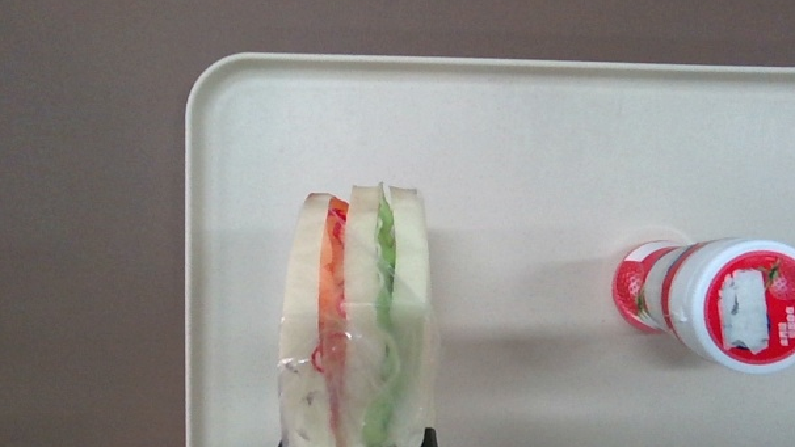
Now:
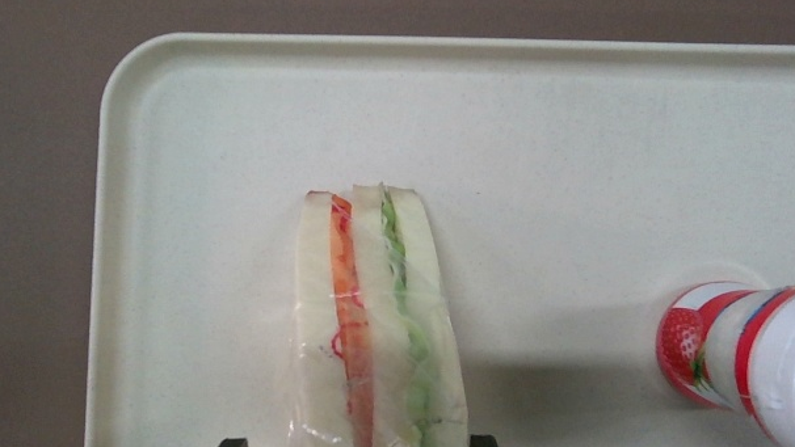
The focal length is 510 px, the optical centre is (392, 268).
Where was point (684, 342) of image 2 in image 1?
[631, 285]
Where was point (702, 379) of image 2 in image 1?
[643, 310]
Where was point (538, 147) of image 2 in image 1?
[526, 141]
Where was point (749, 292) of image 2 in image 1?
[675, 248]
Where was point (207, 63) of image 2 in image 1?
[266, 75]
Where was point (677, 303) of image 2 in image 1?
[628, 257]
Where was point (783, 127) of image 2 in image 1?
[706, 125]
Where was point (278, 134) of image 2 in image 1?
[325, 132]
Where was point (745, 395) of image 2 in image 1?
[667, 314]
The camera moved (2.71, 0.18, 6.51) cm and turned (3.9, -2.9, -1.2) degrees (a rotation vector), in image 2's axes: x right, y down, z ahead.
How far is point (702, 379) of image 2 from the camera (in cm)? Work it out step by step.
Same point in image 1: (643, 310)
Lens distortion: small
Corrected for the turn = (643, 310) rotated by (-3.9, 2.9, 1.2) degrees = (677, 353)
Disparity in y = 353 - 379 = -26 px
Pixels from centre = 353 - 268 = 85 px
Depth = (focal length * move down - pixels from centre * move ahead) / disparity = (510 * 0.18 - 85 * 6.51) / (-26) = (91.8 - 553.35) / (-26) = -461.55 / (-26) = 17.8 cm
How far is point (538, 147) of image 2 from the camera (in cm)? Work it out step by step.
Same point in image 1: (526, 141)
Lens distortion: small
Corrected for the turn = (526, 141) rotated by (-3.9, 2.9, 1.2) degrees = (554, 179)
Disparity in y = 179 - 147 = 32 px
Pixels from centre = 179 - 268 = -89 px
Depth = (focal length * move down - pixels from centre * move ahead) / disparity = (510 * 0.18 - (-89) * 6.51) / 32 = (91.8 - (-579.39)) / 32 = 671.19 / 32 = 21.0 cm
